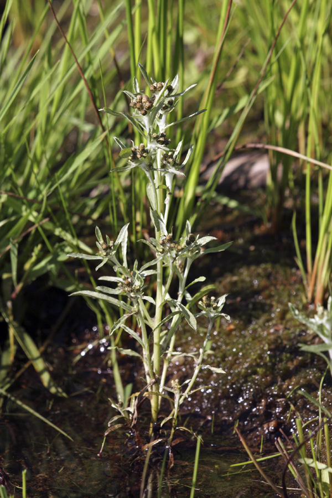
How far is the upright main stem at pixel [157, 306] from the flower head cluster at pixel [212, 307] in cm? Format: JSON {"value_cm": 2.8}
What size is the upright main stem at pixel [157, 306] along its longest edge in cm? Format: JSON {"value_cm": 14.1}
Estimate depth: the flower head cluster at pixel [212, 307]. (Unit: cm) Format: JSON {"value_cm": 31.0}
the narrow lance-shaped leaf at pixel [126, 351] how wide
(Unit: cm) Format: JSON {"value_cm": 0.3}
